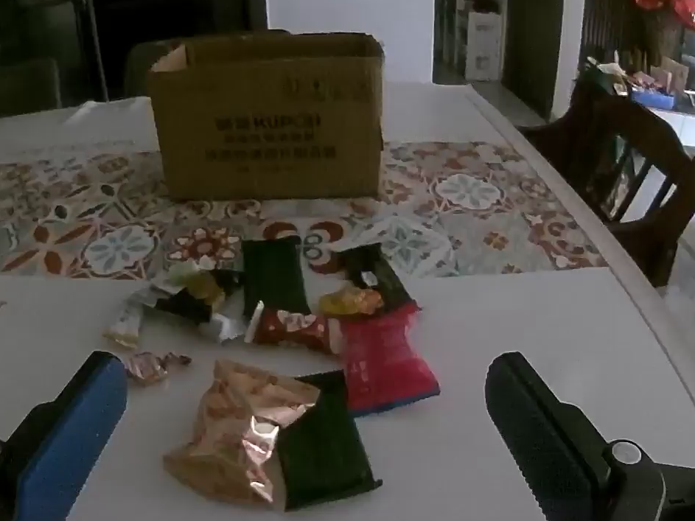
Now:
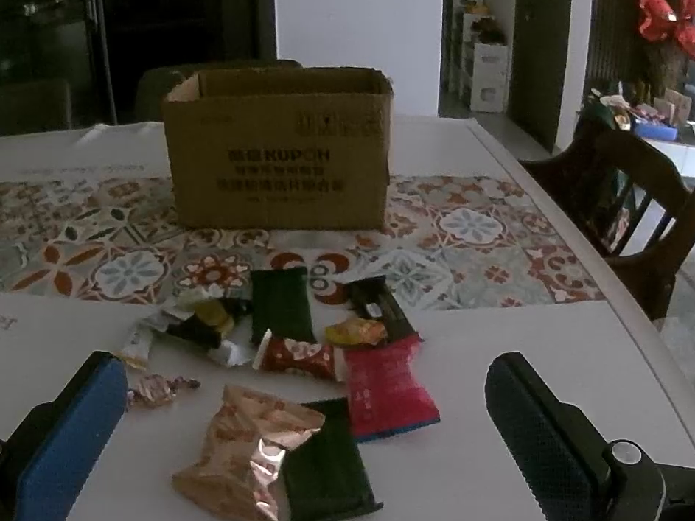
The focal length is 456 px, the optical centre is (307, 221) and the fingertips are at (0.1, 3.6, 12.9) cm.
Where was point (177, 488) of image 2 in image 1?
[168, 469]
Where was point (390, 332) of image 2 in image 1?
[386, 301]
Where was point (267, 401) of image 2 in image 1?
[259, 376]
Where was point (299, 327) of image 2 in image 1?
[293, 298]
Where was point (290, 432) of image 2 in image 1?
[284, 408]
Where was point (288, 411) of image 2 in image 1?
[281, 386]
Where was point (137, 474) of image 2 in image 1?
[129, 456]
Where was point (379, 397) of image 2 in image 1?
[376, 369]
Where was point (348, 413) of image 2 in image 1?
[345, 387]
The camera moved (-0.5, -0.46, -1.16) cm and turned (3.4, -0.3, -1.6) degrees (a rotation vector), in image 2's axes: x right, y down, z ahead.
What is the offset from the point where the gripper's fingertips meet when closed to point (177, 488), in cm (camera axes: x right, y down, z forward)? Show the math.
Match in image 1: (168, 469)
Lens distortion: large, but it has little effect on this depth
Corrected for the turn = (168, 469) rotated by (-3.4, 0.3, 1.6) degrees = (158, 501)
Shift in x = 158 − 177 = -19 px
Pixels from centre = 158 − 307 = -149 px
Depth = (focal length × move right − pixels from centre × move ahead) ÷ shift = (456 × (-0.5) − (-149) × (-1.16)) ÷ (-19) = (-228 − 172.84) ÷ (-19) = -400.84 ÷ (-19) = 21.1 cm
Right of the camera ≈ -7.1 cm
Down from the camera ≈ 14.6 cm
Offset = (right, down, depth) − fingertips = (-7.1, 14.6, 21.1) − (0.1, 3.6, 12.9) = (-7.2, 11.0, 8.2) cm
Would the fingertips close on that exact spot? no
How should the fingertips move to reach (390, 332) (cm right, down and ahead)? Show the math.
Match in image 1: (386, 301)
Lens distortion: small
Corrected for the turn = (386, 301) rotated by (-3.4, 0.3, 1.6) degrees = (387, 332)
Shift in x = 387 − 390 = -3 px, too small to triangulate
Estimated depth ≈ 33.1 cm
Right of the camera ≈ 6.2 cm
Down from the camera ≈ 8.3 cm
Offset = (right, down, depth) − fingertips = (6.2, 8.3, 33.1) − (0.1, 3.6, 12.9) = (6.1, 4.7, 20.2) cm
Would the fingertips close on that exact spot? no
